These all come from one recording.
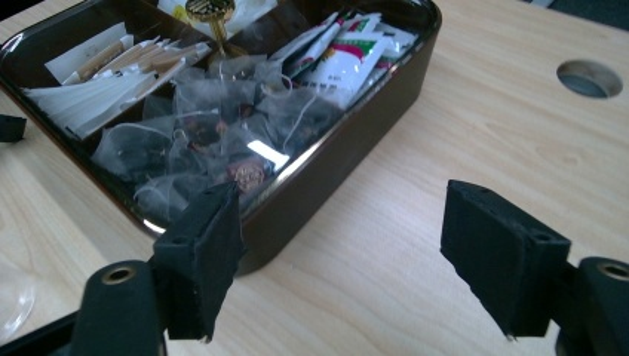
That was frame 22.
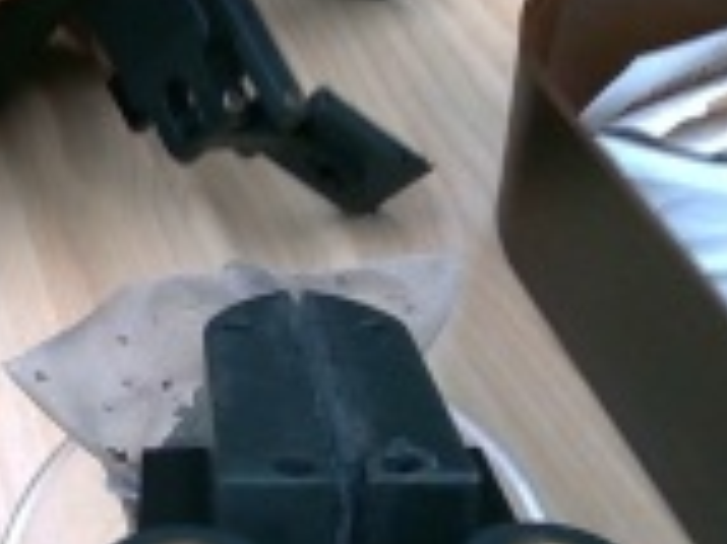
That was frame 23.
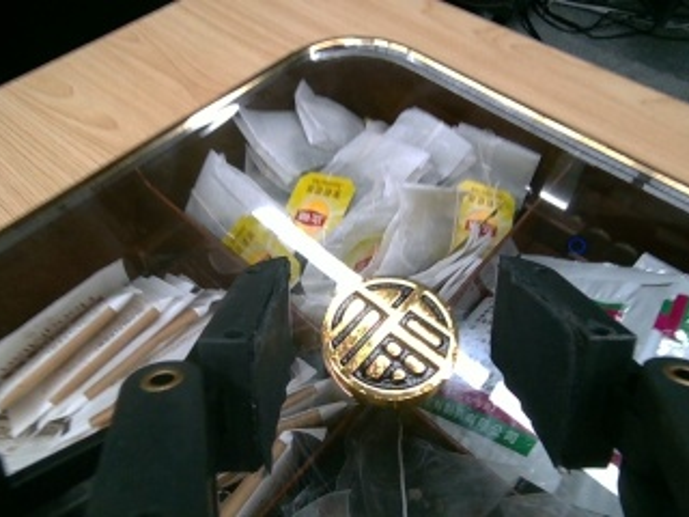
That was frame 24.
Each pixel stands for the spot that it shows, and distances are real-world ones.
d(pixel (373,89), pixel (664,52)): 64.3 inches
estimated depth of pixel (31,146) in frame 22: 10.5 inches
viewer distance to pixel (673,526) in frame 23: 9.6 inches
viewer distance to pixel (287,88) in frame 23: 10.3 inches
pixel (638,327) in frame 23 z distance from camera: 9.3 inches
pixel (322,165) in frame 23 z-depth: 11.1 inches
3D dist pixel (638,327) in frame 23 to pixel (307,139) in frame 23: 3.5 inches
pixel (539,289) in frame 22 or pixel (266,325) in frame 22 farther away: pixel (266,325) in frame 22
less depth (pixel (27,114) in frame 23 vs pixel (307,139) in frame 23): pixel (307,139) in frame 23
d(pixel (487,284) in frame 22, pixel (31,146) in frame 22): 13.3 inches
